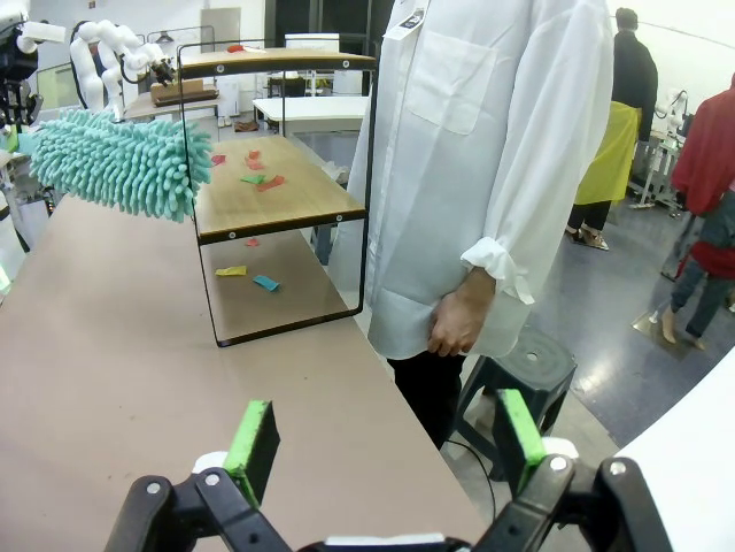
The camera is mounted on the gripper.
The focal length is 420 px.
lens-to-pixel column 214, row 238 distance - 44 cm.
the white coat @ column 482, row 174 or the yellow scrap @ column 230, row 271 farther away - The yellow scrap.
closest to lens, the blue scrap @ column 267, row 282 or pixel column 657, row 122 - The blue scrap @ column 267, row 282.
